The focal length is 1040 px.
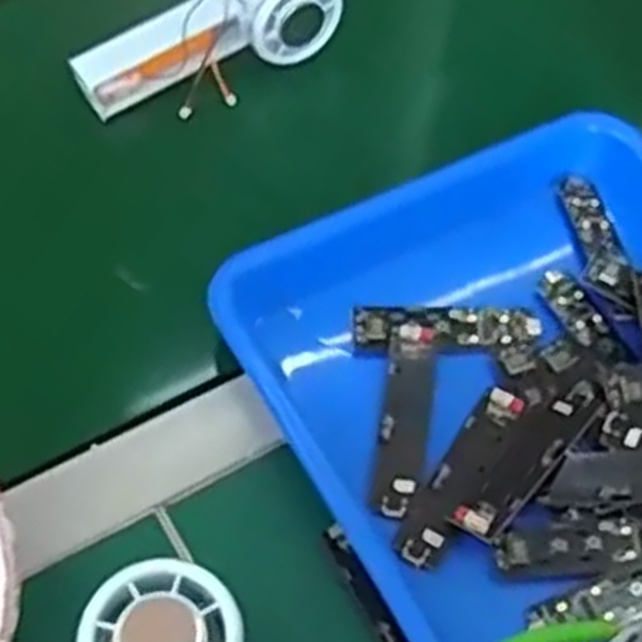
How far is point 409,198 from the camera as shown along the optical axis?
1.761 feet

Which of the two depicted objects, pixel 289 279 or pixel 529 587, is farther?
pixel 289 279

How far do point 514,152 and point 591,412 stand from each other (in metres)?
0.157

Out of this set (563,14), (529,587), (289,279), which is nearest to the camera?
(529,587)

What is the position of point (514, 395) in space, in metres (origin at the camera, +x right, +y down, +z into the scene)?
(0.091, 0.035, 0.485)

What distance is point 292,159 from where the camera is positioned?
948mm

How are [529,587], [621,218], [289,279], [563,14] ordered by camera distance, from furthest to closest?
1. [563,14]
2. [621,218]
3. [289,279]
4. [529,587]

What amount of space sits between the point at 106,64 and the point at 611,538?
0.362 meters

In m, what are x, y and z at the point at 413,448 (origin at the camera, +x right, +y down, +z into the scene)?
(0.043, 0.059, 0.471)

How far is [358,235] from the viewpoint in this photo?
529 millimetres

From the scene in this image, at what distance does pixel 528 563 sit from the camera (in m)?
0.442

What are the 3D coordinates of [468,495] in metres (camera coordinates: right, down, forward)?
(0.066, 0.078, 0.456)

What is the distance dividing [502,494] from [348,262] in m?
0.146

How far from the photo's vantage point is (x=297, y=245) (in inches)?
20.42

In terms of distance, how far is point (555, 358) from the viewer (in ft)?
1.637

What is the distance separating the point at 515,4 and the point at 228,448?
0.560 metres

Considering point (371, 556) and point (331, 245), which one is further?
point (331, 245)

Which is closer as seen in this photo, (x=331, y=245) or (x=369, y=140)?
(x=331, y=245)

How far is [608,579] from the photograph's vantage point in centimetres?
43.8

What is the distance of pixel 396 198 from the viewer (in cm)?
53.5

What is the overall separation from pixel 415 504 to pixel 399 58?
55.3 cm

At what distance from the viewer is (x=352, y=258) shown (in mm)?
529

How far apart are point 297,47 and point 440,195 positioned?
5.54 inches
